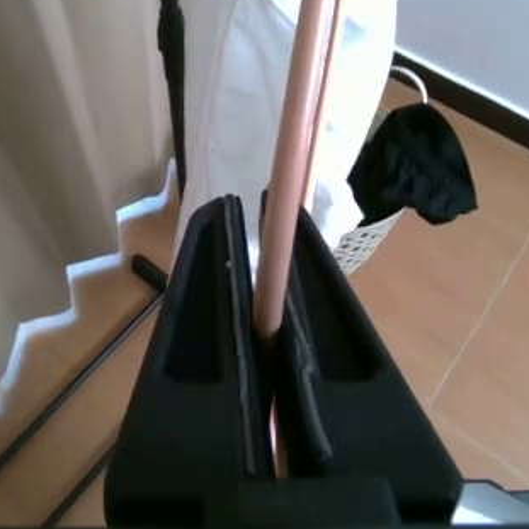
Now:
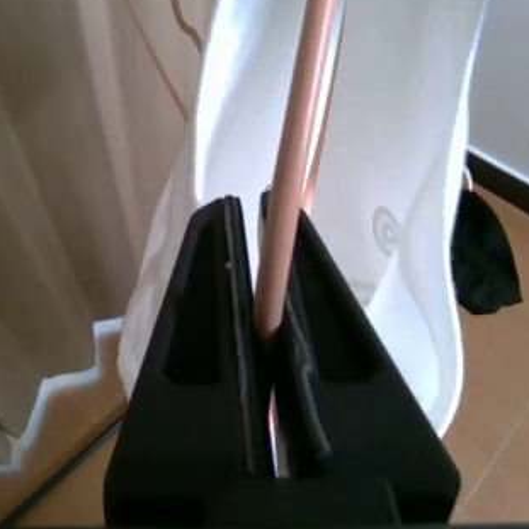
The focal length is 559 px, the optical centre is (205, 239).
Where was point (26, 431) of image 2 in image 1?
[6, 374]
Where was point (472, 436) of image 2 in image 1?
[435, 337]
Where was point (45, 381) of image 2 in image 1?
[21, 326]
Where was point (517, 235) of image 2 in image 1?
[471, 145]
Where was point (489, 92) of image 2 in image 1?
[440, 3]
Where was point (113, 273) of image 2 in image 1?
[77, 212]
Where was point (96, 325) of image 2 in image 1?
[69, 268]
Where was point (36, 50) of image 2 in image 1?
out of view
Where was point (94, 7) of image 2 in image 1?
out of view
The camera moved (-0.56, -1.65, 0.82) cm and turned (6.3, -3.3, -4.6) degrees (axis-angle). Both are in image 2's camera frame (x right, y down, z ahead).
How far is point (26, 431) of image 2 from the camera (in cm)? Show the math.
Same point in image 1: (6, 374)
Lens distortion: small
Without the rotation = (6, 374) rotated by (-6.3, 3.3, 4.6) degrees = (23, 422)
Shift in y = 422 - 431 = -9 px, too small to triangulate
Depth: about 126.2 cm
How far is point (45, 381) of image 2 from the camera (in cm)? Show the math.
Same point in image 1: (21, 326)
Lens distortion: small
Without the rotation = (21, 326) rotated by (-6.3, 3.3, 4.6) degrees = (44, 374)
Shift in y = 374 - 381 = -7 px, too small to triangulate
Depth: about 133.2 cm
